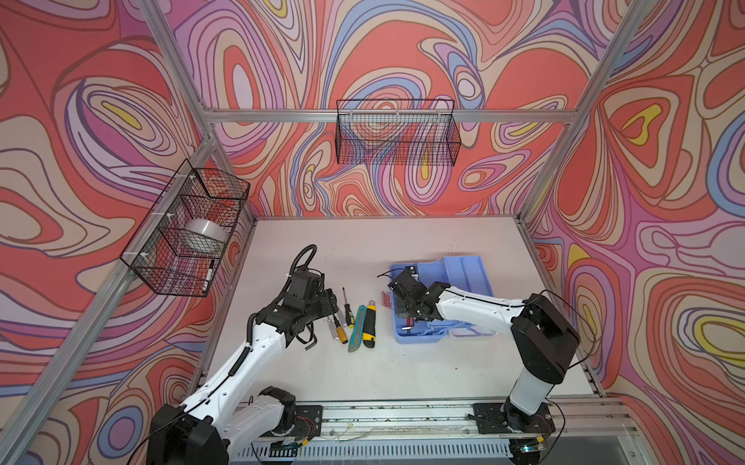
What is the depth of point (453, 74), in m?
0.867
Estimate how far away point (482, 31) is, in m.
0.785
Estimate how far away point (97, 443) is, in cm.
56.3
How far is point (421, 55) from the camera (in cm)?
82.7
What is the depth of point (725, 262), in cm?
54.7
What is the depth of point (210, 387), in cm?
43.6
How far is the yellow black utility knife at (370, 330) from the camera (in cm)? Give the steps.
Endpoints: (370, 312), (370, 348)
Real span: about 11.5 cm
Apparent span = 348 - 312 = 36 px
Focal length: about 280 px
Distance from the camera = focal length * real span / apparent span = 280 * 11.5 / 36 = 89.4 cm
